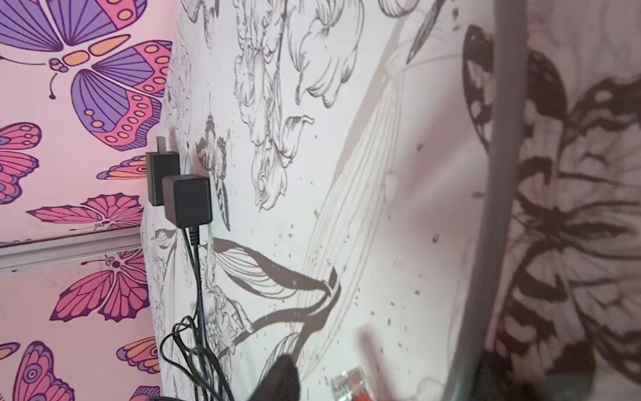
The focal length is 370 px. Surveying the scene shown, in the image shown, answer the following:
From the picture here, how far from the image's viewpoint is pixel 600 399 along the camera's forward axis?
7.0cm

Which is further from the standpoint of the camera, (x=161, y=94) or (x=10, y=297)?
(x=10, y=297)

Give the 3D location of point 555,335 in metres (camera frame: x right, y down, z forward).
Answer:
(0.051, 0.027, 0.077)

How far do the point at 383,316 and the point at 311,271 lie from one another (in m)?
0.052

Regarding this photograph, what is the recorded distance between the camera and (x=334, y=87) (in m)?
0.142

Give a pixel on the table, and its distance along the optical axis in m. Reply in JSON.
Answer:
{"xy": [321, 125], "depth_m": 0.153}

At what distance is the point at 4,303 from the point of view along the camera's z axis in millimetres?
730

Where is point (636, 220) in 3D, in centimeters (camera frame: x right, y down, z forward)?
(5.7, 0.4, 5.9)

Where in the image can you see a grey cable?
(500,127)

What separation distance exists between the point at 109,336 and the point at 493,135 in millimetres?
823

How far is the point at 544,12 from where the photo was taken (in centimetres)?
6.8

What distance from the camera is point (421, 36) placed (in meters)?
0.099

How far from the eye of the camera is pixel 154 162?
397 millimetres

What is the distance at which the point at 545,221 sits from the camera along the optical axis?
75mm

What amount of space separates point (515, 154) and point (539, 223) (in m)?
0.015

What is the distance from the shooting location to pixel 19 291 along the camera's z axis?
743 millimetres

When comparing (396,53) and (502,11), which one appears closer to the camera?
(502,11)

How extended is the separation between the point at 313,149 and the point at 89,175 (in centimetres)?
55.0

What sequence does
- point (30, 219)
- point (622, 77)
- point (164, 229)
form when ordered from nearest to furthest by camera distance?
point (622, 77), point (164, 229), point (30, 219)
